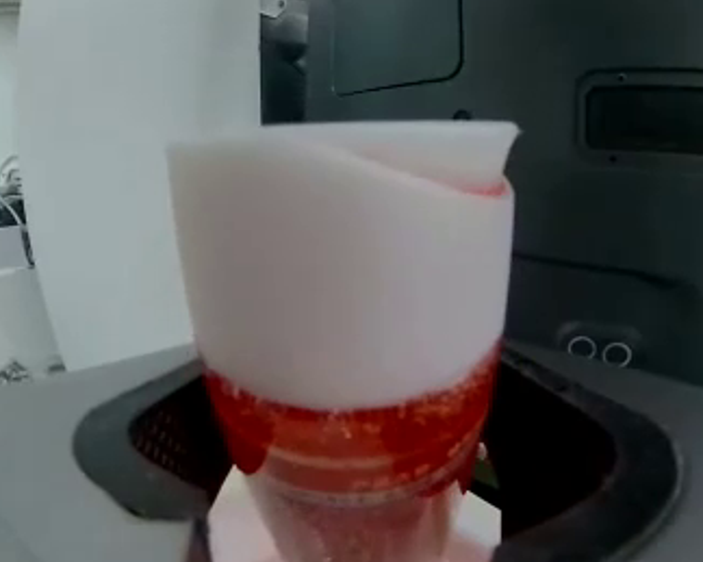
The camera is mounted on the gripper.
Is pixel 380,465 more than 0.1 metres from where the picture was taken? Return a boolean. false
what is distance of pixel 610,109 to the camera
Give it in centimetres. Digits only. 14.3
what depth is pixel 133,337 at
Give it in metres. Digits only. 0.316
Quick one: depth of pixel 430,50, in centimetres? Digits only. 20.3
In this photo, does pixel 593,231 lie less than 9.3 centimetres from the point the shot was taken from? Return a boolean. false
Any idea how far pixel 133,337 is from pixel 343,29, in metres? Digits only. 0.377
